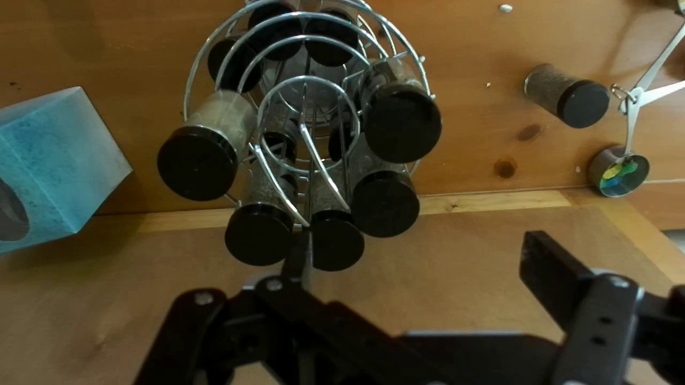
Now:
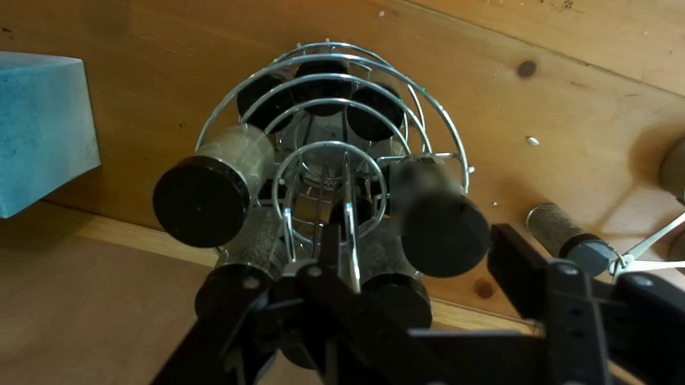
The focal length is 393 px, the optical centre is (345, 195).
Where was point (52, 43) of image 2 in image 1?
[51, 81]
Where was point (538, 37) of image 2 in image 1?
out of view
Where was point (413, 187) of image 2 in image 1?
[368, 93]
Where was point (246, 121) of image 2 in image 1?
[219, 87]
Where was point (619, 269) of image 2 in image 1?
[631, 106]
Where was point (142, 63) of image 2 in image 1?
[128, 70]
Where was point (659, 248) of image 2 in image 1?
[673, 70]
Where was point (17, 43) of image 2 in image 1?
[25, 91]
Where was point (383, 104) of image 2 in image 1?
[334, 28]
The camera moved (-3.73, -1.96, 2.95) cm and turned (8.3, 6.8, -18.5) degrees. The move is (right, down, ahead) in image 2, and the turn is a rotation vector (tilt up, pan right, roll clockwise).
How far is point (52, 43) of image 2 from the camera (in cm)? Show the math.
In image 1: (51, 81)
Lens distortion: small
Corrected for the turn = (51, 81) rotated by (-8.3, -6.8, 18.5) degrees = (36, 35)
Parallax in x = 36 - 52 = -16 px
Pixels from centre = 36 - 345 = -309 px
Depth = (focal length × move right - pixels from centre × move ahead) / parallax = (393 × (-3.73) - (-309) × 2.95) / (-16) = (-1465.89 - (-911.55)) / (-16) = -554.34 / (-16) = 34.6 cm
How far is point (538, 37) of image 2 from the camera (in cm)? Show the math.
In image 1: out of view, so can't triangulate
Depth ≈ 36.5 cm
